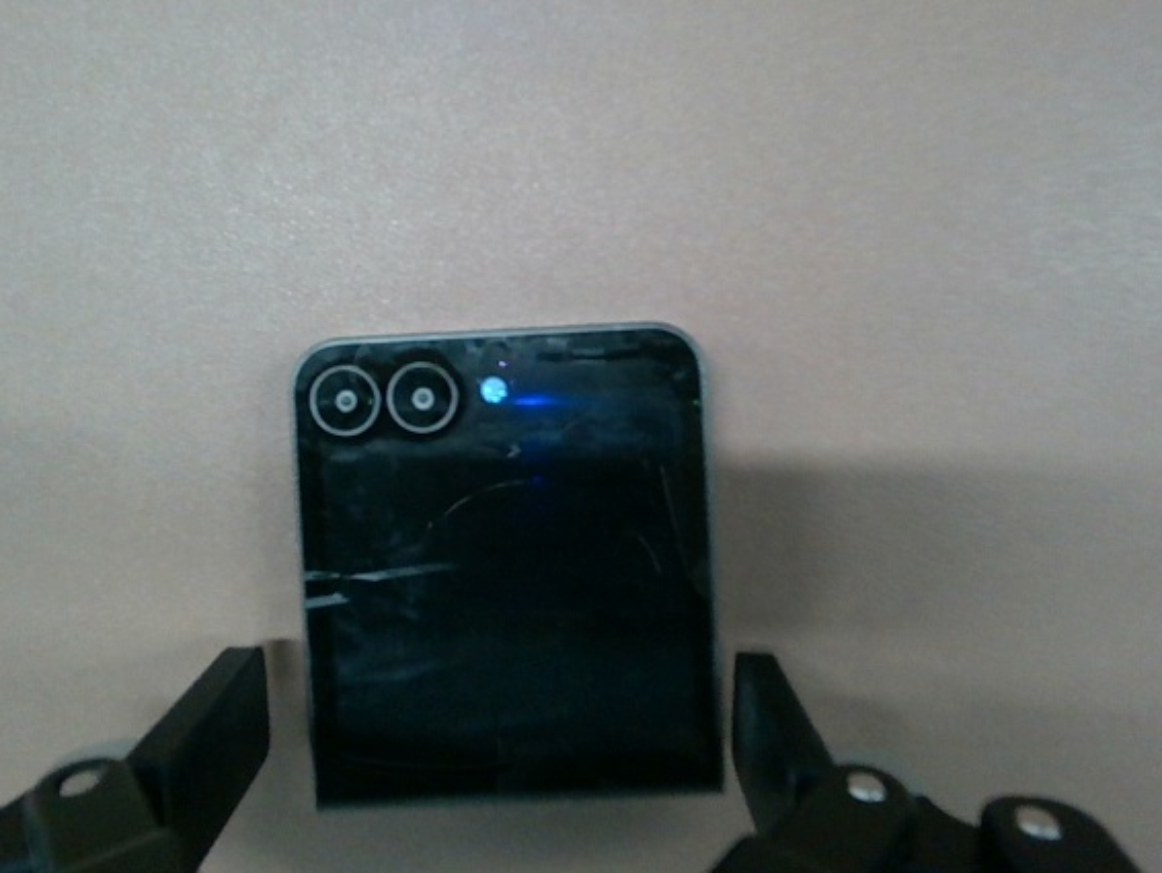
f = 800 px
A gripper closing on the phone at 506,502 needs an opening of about 7cm.
